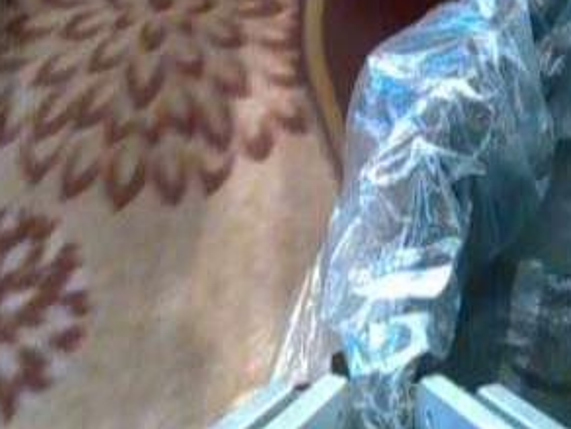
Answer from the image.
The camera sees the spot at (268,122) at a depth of 85.5cm.
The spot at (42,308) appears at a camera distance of 72.5cm.
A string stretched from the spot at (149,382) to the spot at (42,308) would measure 14.3cm.
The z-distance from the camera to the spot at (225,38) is 93.0cm.
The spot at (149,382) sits 68.1cm from the camera.
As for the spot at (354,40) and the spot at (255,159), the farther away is the spot at (255,159).
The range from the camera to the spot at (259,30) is 93.9cm.
